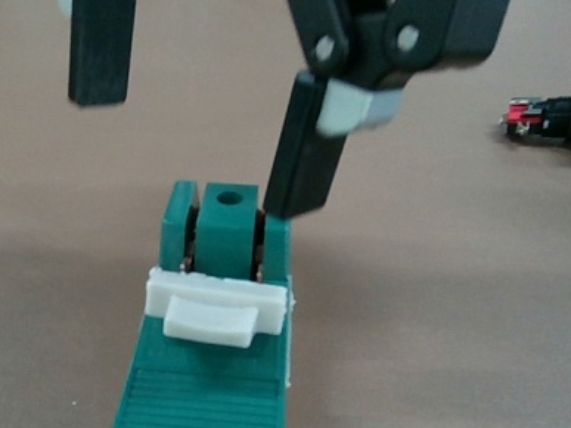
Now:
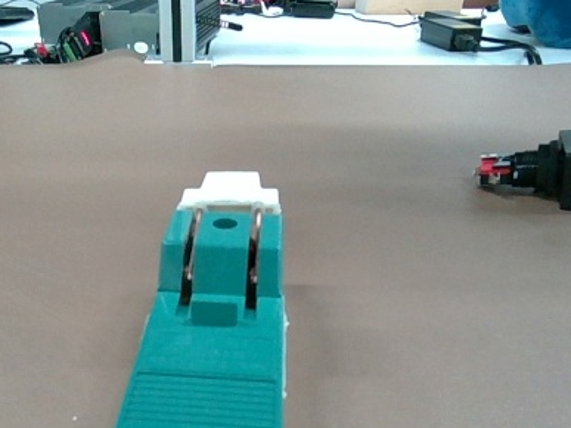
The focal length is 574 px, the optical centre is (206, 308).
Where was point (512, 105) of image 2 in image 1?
[548, 34]
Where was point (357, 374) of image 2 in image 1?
[365, 355]
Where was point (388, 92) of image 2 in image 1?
hidden
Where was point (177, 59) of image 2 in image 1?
out of view
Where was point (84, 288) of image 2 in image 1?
[85, 253]
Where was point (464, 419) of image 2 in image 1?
[472, 409]
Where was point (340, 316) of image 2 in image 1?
[349, 289]
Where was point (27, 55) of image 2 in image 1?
out of view
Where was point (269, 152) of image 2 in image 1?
[281, 92]
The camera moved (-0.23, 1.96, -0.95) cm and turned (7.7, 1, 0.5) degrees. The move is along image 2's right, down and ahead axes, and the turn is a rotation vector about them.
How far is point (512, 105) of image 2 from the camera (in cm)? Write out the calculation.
Same point in image 1: (548, 34)
Lens distortion: small
Without the rotation = (548, 34) rotated by (-7.7, -1, -0.5) degrees = (515, 123)
Shift in y = 123 - 105 = 18 px
Pixels from centre = 123 - 308 = -185 px
Depth = (focal length * move down - pixels from centre * move ahead) / shift = (574 * 1.96 - (-185) * (-0.95)) / 18 = (1125.04 - 175.75) / 18 = 949.29 / 18 = 52.7 cm
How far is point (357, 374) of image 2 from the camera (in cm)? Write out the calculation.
Same point in image 1: (365, 355)
Lens distortion: small
Without the rotation = (365, 355) rotated by (-7.7, -1, -0.5) degrees = (358, 432)
Shift in y = 432 - 374 = 58 px
Pixels from centre = 432 - 308 = 124 px
Depth = (focal length * move down - pixels from centre * move ahead) / shift = (574 * 1.96 - 124 * (-0.95)) / 58 = (1125.04 - (-117.8)) / 58 = 1242.84 / 58 = 21.4 cm
